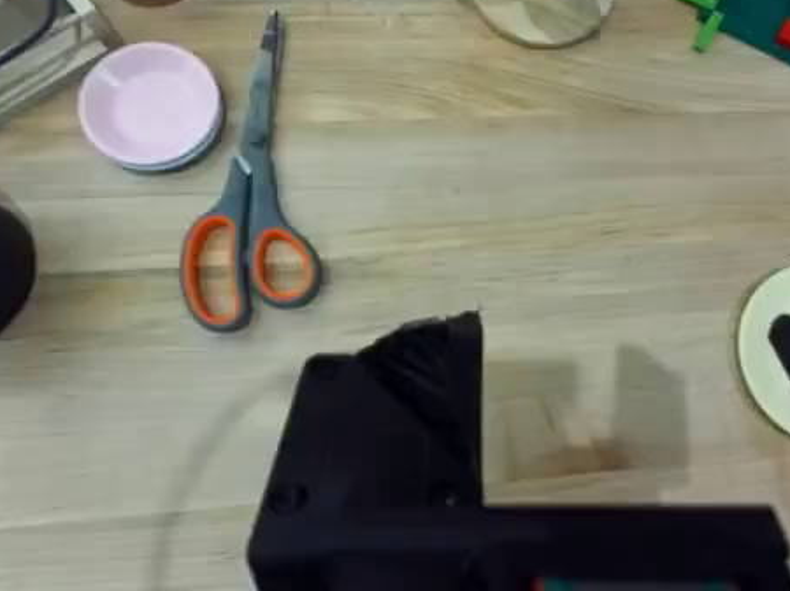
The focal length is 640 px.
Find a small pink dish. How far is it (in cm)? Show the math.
Location: (148, 104)
Edges: (78, 106), (223, 106)
Apparent size = 223 - 78 = 145 px
Physical size ≈ 8.4 cm
Depth = focal length * physical size / apparent size = 640 * 8.4 / 145 = 37.1 cm
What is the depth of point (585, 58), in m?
0.44
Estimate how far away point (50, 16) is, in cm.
36.2
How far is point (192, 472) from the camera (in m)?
0.35
